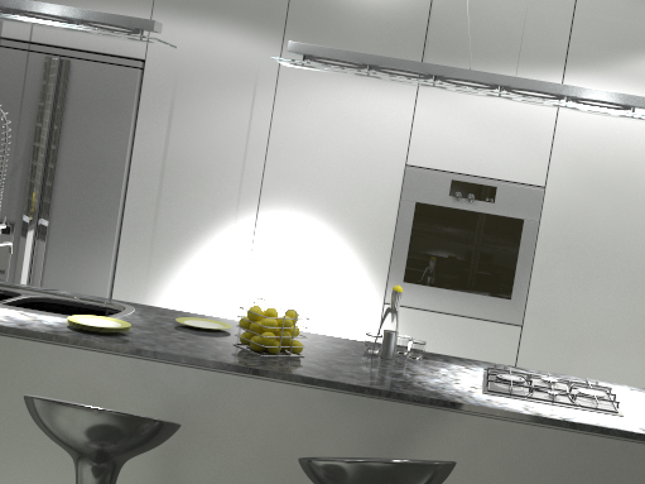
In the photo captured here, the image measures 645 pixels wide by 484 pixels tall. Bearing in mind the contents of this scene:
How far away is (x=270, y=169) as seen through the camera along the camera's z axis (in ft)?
18.6

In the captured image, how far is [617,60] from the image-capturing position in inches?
211

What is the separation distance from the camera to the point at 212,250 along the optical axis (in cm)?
572

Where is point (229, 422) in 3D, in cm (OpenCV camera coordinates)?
(-31, 60, 379)

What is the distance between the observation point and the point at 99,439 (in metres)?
3.22

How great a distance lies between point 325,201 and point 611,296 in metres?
1.50

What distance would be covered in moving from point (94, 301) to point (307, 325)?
1318mm

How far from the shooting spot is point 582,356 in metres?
5.47

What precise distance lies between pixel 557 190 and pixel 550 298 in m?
0.54

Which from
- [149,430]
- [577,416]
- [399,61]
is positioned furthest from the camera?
[399,61]

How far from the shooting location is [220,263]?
572 cm

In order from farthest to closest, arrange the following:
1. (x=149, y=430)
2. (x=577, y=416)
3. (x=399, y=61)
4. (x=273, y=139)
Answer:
(x=273, y=139) → (x=399, y=61) → (x=577, y=416) → (x=149, y=430)

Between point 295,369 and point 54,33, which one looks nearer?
point 295,369

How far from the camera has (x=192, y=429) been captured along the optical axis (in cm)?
381

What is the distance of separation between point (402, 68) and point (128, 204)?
2023 millimetres

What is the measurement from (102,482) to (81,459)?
0.33 feet

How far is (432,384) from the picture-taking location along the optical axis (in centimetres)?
390

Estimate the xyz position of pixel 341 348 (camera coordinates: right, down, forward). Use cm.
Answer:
(8, 41, 437)

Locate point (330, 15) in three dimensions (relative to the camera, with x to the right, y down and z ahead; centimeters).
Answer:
(4, -112, 556)

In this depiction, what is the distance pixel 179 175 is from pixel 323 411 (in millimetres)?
2296

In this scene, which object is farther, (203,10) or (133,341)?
(203,10)

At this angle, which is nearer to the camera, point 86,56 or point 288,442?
point 288,442

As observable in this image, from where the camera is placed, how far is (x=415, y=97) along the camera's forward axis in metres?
5.54
